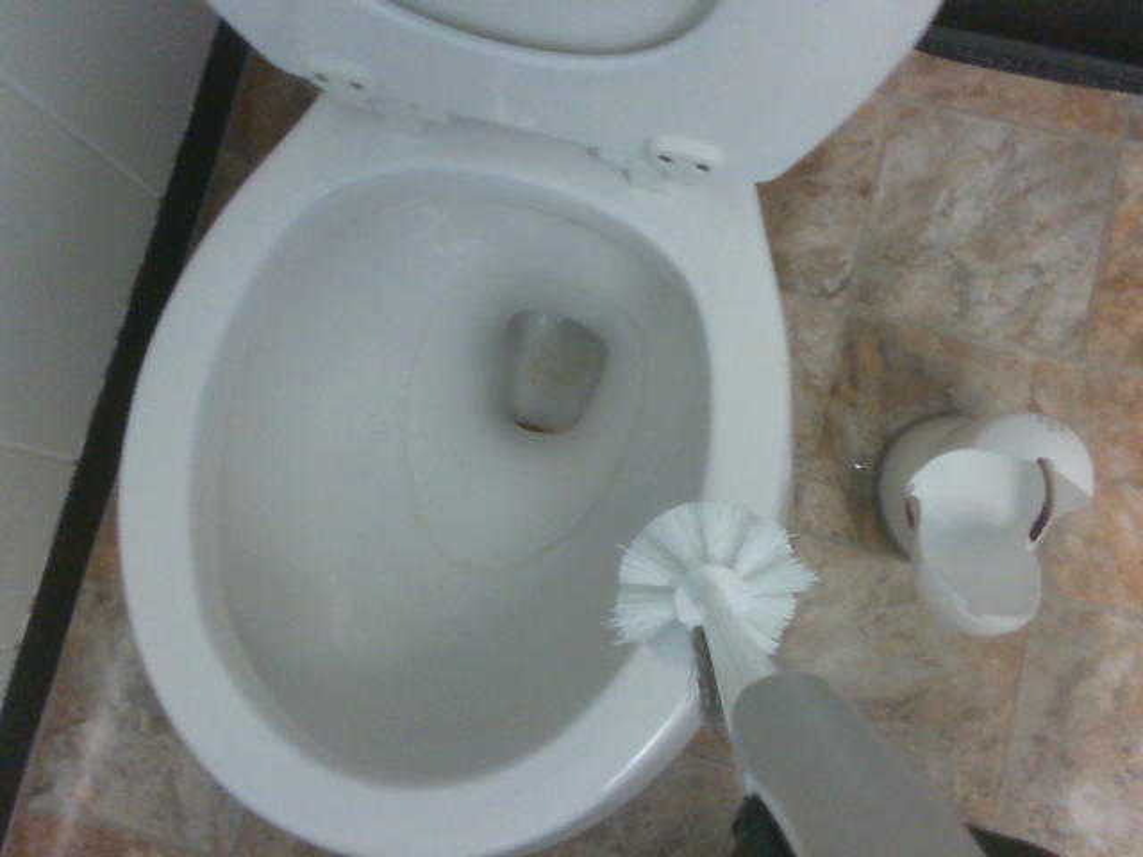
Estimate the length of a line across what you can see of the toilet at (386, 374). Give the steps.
Actual span: about 35.2 cm
Endpoints: (159, 328), (791, 458)
Span in the image = sqrt((791 - 159)^2 + (458 - 328)^2) = 645 px
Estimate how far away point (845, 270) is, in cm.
97.0
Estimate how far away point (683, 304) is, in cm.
61.2
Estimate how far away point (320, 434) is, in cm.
70.1
